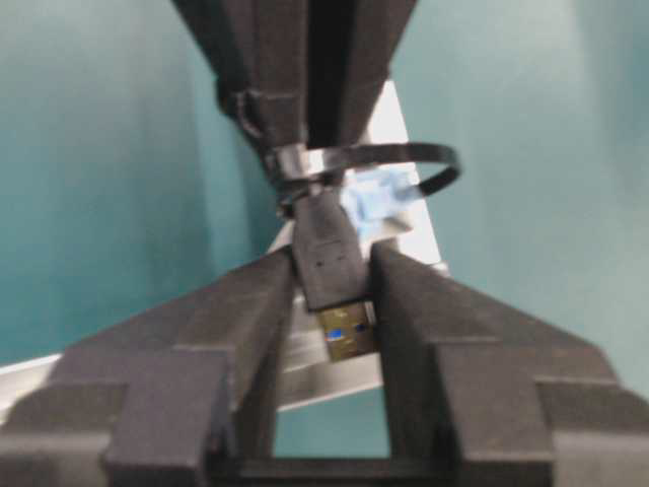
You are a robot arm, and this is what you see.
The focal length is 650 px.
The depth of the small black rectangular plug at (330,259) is 15 centimeters.
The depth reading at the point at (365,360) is 18 centimeters.
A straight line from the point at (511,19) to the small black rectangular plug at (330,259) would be 14 centimeters long.
